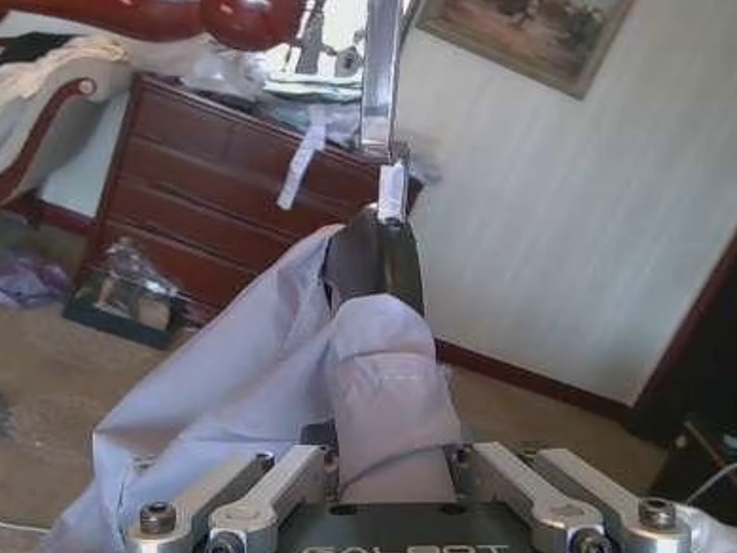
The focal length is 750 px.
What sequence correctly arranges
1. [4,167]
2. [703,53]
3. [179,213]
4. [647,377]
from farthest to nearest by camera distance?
[647,377]
[703,53]
[179,213]
[4,167]

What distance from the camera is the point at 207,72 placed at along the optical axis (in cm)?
279.2

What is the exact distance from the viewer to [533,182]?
347.9 centimetres

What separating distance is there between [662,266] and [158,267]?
2368 mm

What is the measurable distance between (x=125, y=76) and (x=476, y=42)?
1.484 meters

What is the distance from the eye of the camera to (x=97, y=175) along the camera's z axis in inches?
131.50

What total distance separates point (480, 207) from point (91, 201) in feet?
5.892

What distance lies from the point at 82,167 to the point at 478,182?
1.806 meters

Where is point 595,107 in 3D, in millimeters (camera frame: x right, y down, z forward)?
(1018, -762, 3372)

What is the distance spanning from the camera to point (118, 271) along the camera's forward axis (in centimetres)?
295.4

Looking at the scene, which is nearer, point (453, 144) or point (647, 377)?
point (453, 144)

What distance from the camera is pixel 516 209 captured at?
11.547 ft

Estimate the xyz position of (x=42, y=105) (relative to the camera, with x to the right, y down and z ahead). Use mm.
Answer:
(-1109, -584, 2488)

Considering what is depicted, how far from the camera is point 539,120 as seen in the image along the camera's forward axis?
132.97 inches

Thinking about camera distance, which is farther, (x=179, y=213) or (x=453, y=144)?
(x=453, y=144)

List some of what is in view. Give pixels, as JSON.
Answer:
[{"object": "metal hook", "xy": [387, 2]}, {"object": "collar", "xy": [387, 360]}]

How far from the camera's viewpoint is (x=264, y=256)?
9.757 ft

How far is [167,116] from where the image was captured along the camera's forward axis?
278.4cm
